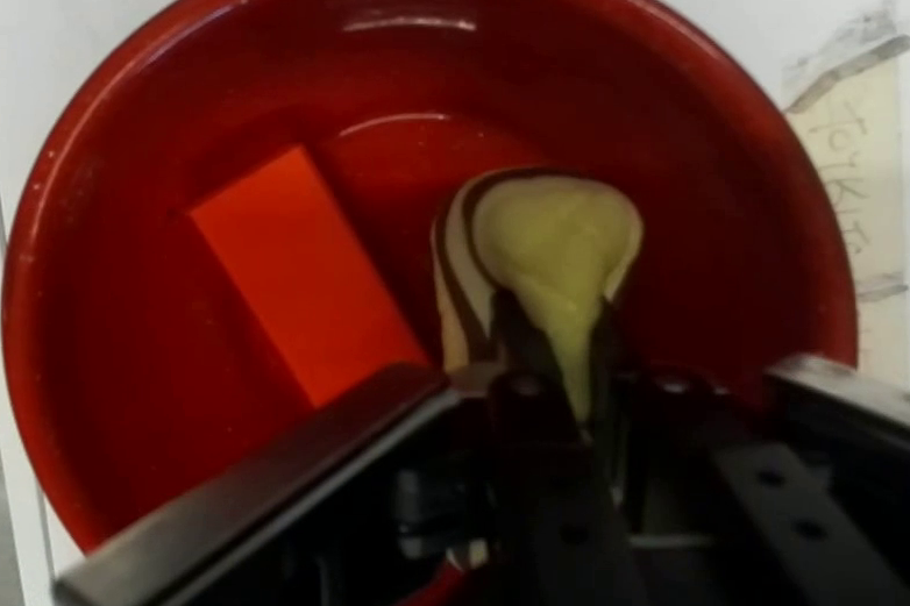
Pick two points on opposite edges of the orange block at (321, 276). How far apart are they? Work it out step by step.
True size ≈ 2.8 cm
Endpoints: (256, 316), (364, 252)
Apparent size = √((364 − 256)² + (316 − 252)²) = 126 px
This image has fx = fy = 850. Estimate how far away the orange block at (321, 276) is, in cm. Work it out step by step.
Distance = focal length × true size / apparent size = 850 × 2.8 / 126 = 18.9 cm
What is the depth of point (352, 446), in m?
0.11
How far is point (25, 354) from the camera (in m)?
0.16
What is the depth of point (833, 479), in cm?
11.3
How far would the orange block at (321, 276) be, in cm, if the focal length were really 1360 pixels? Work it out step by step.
Distance = focal length × true size / apparent size = 1360 × 2.8 / 126 = 30.2 cm
